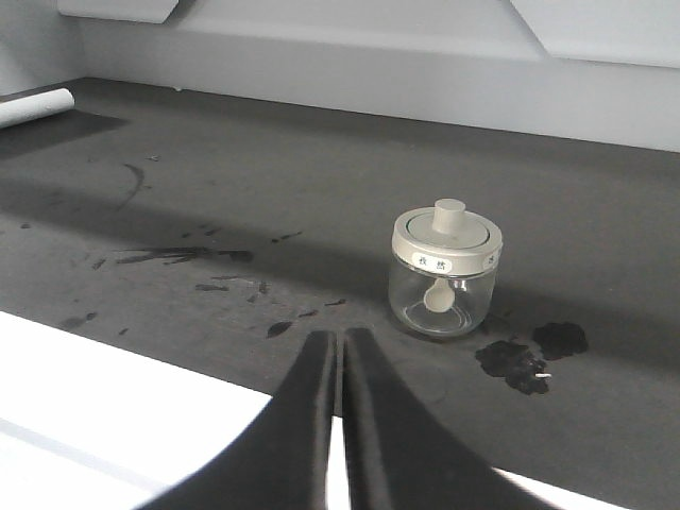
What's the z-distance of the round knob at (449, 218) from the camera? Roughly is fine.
Depth: 38cm.
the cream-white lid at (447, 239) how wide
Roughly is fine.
Close to 8cm.
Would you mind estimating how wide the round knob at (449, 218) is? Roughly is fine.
I'd say 2cm.
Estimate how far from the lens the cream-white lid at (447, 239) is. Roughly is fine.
38cm.
